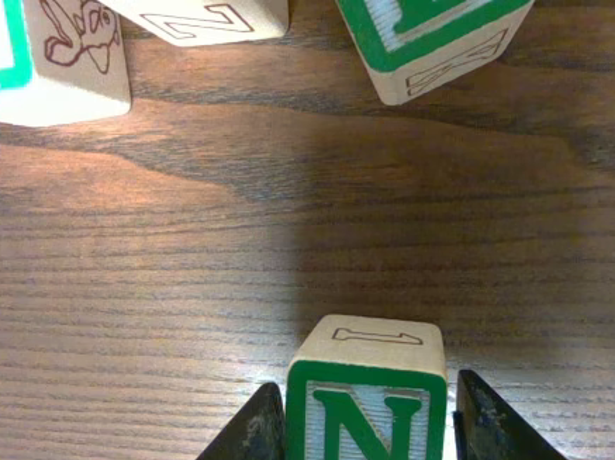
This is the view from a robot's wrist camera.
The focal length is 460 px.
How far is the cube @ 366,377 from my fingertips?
That's about 0.7 in.
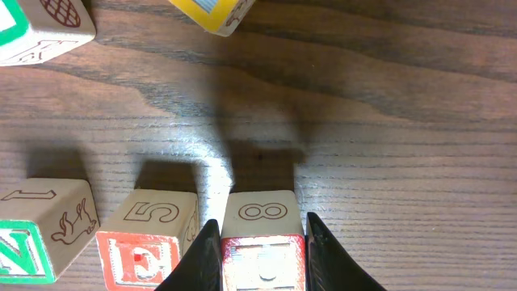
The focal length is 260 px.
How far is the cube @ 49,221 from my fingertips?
That's about 3.1 in.
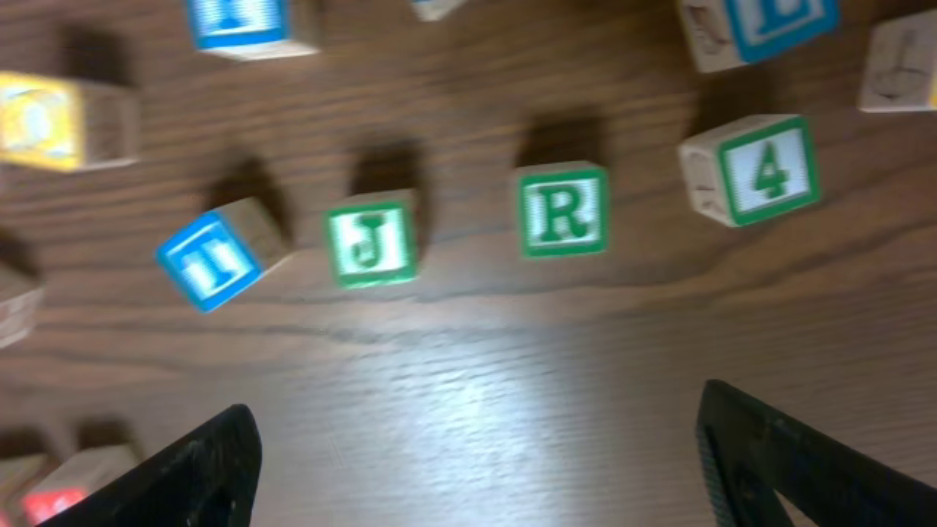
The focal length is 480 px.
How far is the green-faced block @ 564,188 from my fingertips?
That's about 3.8 in.
